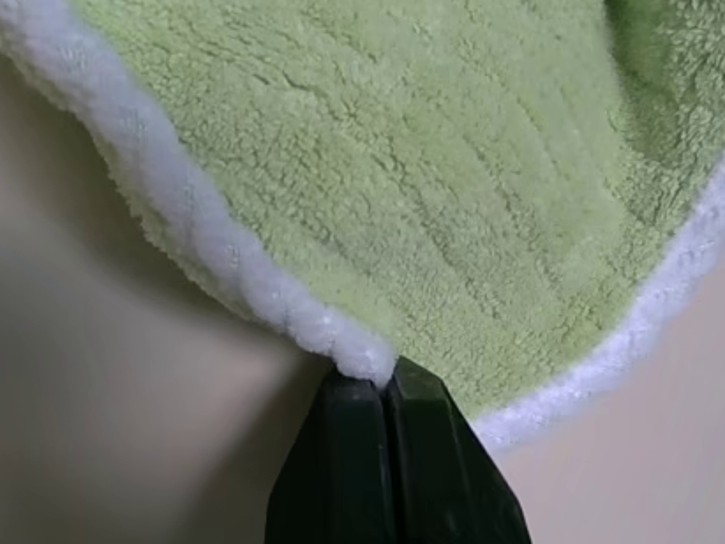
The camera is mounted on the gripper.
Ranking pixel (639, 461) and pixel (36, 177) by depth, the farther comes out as pixel (639, 461).
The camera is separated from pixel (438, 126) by 125 millimeters.
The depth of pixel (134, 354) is 104 millimeters.
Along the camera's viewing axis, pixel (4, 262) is 99 millimeters out.
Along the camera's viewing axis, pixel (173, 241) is 93 millimeters out.
